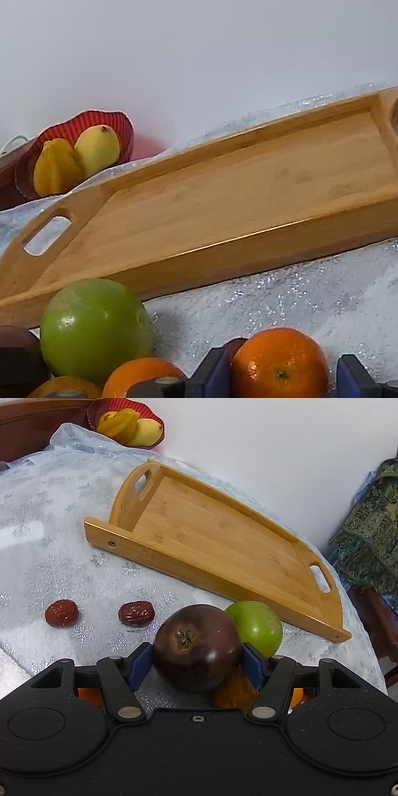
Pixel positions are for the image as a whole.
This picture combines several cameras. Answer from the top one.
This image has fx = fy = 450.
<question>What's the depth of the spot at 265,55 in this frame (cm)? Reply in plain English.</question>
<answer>The estimated depth of the spot at 265,55 from the camera is 74.2 centimetres.</answer>
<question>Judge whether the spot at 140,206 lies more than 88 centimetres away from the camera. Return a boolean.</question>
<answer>False</answer>
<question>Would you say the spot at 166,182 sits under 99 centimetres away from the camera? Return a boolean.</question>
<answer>True</answer>
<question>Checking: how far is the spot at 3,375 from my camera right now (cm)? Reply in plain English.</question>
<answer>The camera is separated from the spot at 3,375 by 17.8 centimetres.</answer>
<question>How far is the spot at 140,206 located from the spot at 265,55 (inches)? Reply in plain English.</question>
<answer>The spot at 265,55 lies at a distance from the spot at 140,206 of about 17.1 inches.</answer>
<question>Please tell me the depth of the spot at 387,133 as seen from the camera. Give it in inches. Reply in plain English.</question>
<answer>From where the picture was taken, the spot at 387,133 is about 13.0 inches away.</answer>
